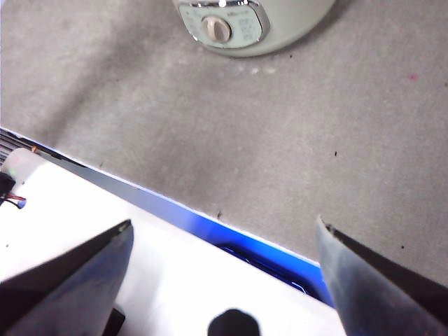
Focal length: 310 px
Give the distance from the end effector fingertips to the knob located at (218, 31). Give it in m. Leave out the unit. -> 0.336
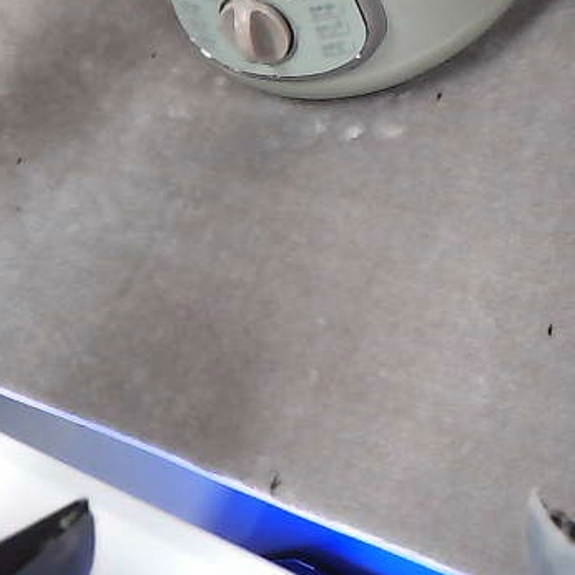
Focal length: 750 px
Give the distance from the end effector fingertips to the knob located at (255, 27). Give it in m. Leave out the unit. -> 0.329
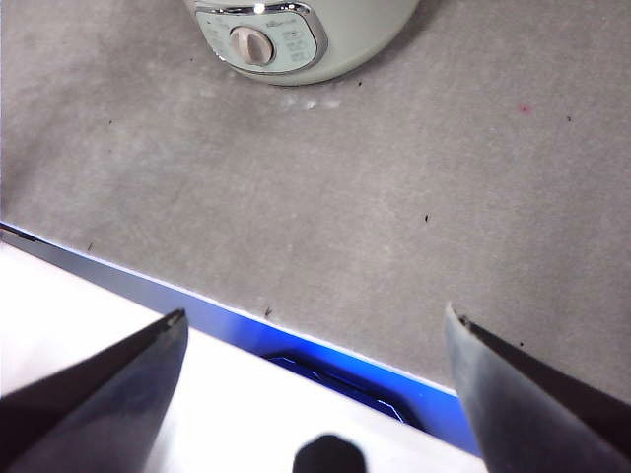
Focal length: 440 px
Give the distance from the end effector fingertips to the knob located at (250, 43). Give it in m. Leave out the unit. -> 0.330
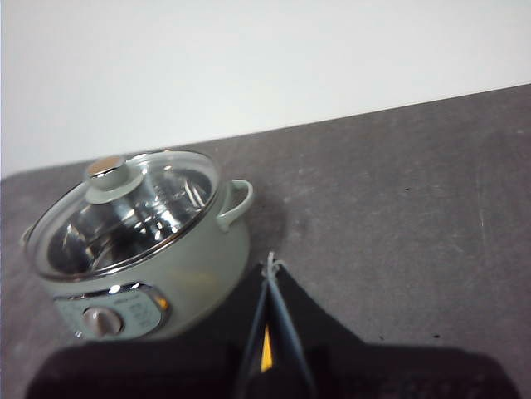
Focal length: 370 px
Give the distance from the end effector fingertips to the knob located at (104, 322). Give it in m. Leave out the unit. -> 0.312
